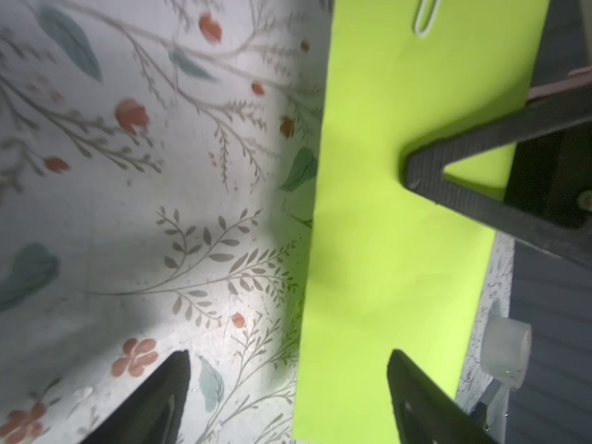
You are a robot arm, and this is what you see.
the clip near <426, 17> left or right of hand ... Right
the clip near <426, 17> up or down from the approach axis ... Up
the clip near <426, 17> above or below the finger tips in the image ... Above
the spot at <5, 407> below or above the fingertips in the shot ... Below
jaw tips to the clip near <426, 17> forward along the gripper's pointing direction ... 0.064 m
